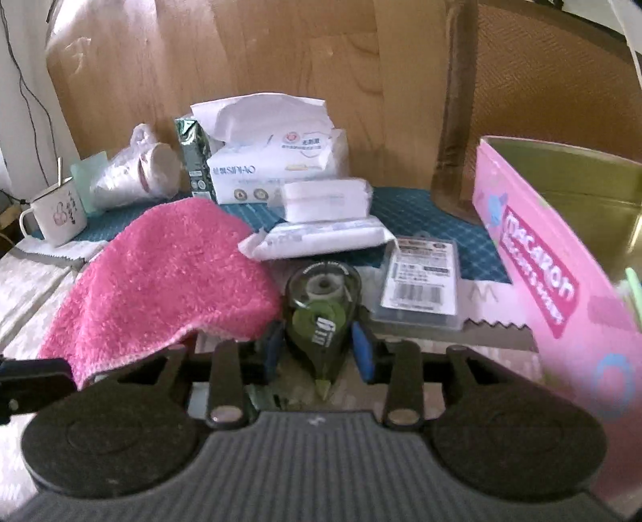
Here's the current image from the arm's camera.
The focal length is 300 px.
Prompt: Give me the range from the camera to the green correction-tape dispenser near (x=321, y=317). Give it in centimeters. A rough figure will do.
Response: around 13 centimeters

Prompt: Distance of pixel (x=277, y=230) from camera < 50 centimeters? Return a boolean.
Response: true

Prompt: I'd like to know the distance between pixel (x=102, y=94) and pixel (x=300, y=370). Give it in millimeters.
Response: around 581 millimeters

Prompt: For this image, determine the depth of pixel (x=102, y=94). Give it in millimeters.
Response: around 387 millimeters

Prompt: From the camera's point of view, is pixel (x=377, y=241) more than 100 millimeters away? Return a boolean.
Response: true

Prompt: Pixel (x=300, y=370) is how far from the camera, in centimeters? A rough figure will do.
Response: around 13 centimeters

